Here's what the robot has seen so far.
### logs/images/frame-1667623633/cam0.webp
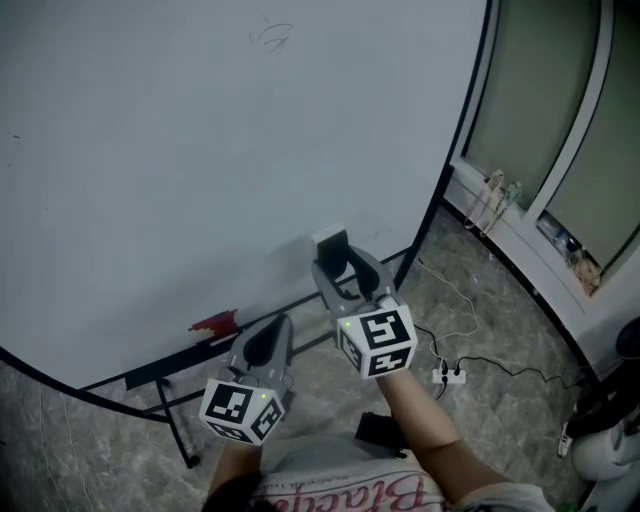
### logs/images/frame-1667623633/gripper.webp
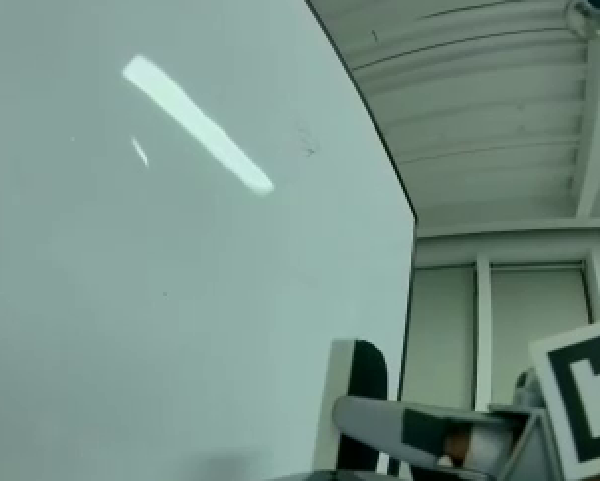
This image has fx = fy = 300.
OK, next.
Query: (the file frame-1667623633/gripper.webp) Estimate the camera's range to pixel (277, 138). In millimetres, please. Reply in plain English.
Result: The estimated depth of pixel (277, 138) from the camera is 306mm.
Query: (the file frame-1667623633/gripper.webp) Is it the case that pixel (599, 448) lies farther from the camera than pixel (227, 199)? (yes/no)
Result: No.
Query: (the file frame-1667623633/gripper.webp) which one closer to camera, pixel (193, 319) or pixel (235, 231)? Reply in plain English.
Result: Weighing pixel (193, 319) against pixel (235, 231) for camera distance, the nearer is pixel (193, 319).
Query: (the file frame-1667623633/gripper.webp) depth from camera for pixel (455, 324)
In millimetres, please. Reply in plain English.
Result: Pixel (455, 324) lies at roughly 1599mm from the camera.
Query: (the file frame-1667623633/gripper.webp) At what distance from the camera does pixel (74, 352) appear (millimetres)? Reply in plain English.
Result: The photo places pixel (74, 352) at a depth of 133mm.
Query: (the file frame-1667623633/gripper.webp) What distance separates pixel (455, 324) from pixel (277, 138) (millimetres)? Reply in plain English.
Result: Going straight from pixel (455, 324) to pixel (277, 138) covers 1710mm.
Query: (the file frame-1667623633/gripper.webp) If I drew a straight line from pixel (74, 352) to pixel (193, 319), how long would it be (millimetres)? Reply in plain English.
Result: Measured point to point, pixel (74, 352) and pixel (193, 319) are 80mm apart.
